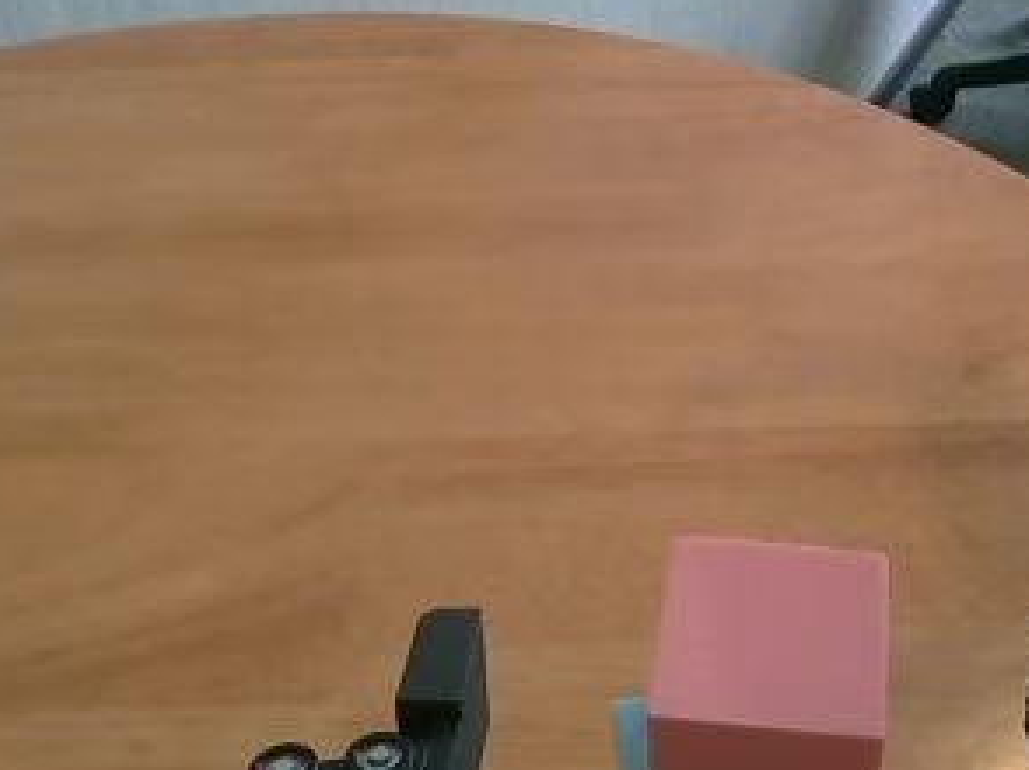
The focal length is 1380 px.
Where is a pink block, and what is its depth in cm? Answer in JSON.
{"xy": [771, 673], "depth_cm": 15.8}
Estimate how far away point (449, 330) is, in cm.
37.0
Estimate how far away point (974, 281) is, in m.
0.385
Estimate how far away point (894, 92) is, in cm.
196.7
